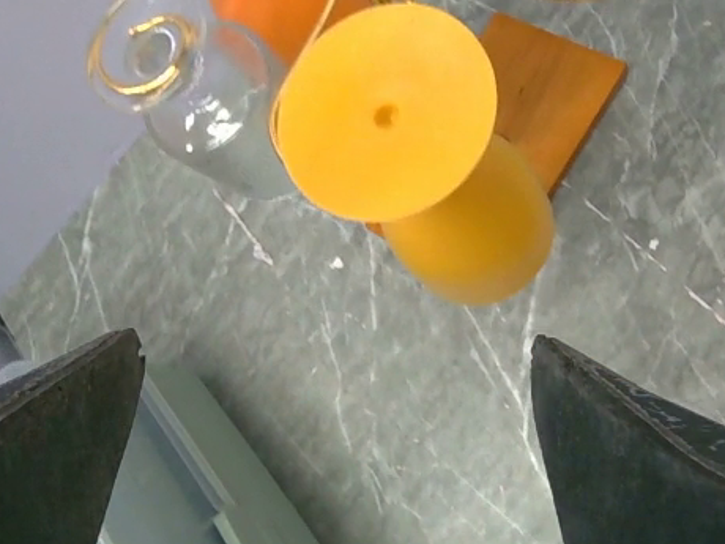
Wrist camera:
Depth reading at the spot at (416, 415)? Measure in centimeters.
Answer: 55.5
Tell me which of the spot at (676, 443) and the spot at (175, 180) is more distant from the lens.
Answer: spot at (175, 180)
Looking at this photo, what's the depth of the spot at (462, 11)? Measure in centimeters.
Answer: 60.3
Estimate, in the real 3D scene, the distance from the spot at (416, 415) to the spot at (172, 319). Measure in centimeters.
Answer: 26.3
